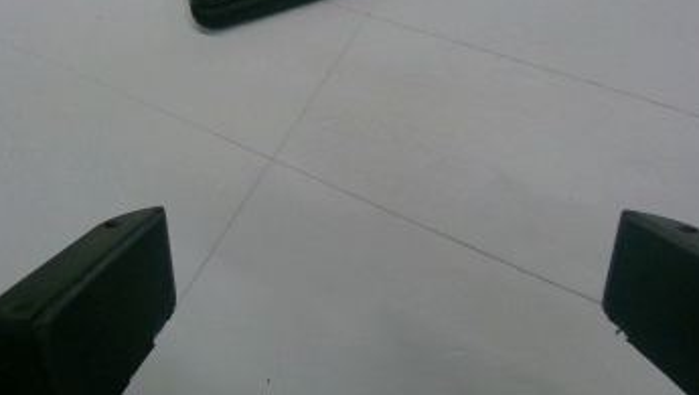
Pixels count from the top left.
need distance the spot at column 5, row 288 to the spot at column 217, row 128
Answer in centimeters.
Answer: approx. 11.4 centimeters
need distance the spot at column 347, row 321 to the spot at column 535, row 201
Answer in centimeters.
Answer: approx. 8.7 centimeters
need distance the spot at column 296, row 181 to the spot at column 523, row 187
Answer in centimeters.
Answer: approx. 9.4 centimeters
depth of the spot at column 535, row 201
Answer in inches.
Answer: approx. 6.9 inches
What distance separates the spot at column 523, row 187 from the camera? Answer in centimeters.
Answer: approx. 17.7 centimeters
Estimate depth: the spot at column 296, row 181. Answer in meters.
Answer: approx. 0.190 meters
